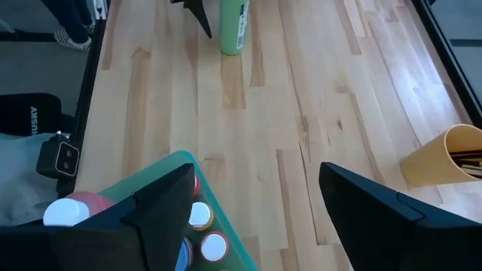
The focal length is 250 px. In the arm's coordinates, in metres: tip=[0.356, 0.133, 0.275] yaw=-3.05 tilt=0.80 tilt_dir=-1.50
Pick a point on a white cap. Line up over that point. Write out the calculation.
White cap: at (65, 213)
Spot straight below the gripper: (242, 225)
Error right in the picture ≈ -0.156 m
Error up in the picture ≈ -0.005 m (measured parallel to the ground, though from here the point appears above the landing spot)
Picture right, in the arm's axes = (cos(yaw), sin(yaw)) = (cos(-3.05), sin(-3.05)) = (-0.996, -0.091)
Picture up, in the arm's axes = (-sin(yaw), cos(yaw)) = (0.091, -0.996)
Move = error right × picture right + error up × picture up = -0.156 × (-0.996, -0.091) + (-0.005) × (0.091, -0.996) = (0.155, 0.019) m
Goal = tip + move = (0.356, 0.133) + (0.155, 0.019) = (0.511, 0.152) m
Distance to move = √(0.155² + 0.019²) = 0.156 m
Lined up before moving (within 0.02 m)? 0.156 ≥ 0.02, so no
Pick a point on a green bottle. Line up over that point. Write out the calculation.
Green bottle: at (236, 40)
Spot straight below the gripper: (242, 225)
Error right in the picture ≈ -0.013 m
Error up in the picture ≈ 0.325 m
Picture right, in the arm's axes = (cos(yaw), sin(yaw)) = (cos(-3.05), sin(-3.05)) = (-0.996, -0.091)
Picture up, in the arm's axes = (-sin(yaw), cos(yaw)) = (0.091, -0.996)
Move = error right × picture right + error up × picture up = -0.013 × (-0.996, -0.091) + 0.325 × (0.091, -0.996) = (0.043, -0.323) m
Goal = tip + move = (0.356, 0.133) + (0.043, -0.323) = (0.399, -0.190) m
Distance to move = √(0.043² + (-0.323)²) = 0.326 m
Lined up before moving (within 0.02 m)? 0.326 ≥ 0.02, so no
